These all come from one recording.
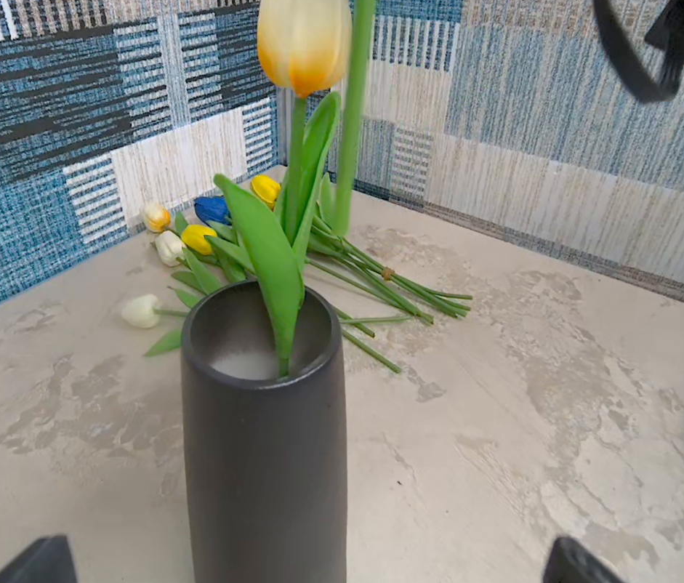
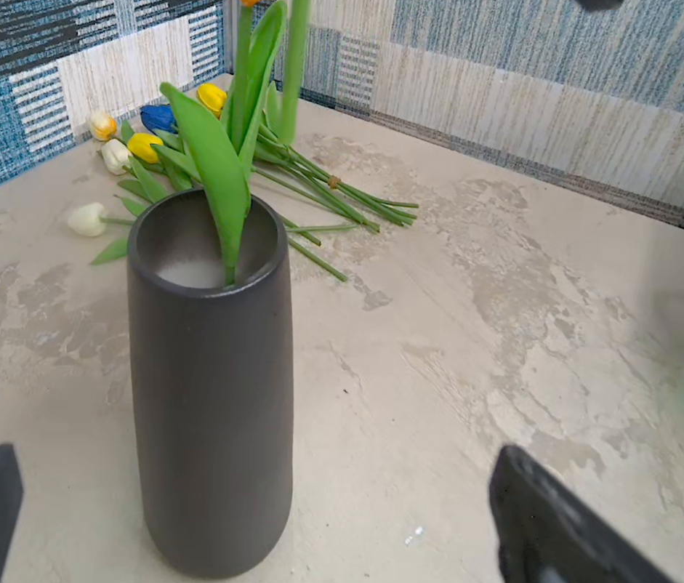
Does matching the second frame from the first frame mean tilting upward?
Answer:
no
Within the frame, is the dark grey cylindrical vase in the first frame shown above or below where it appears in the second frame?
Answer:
below
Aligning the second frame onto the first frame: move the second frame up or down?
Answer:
down
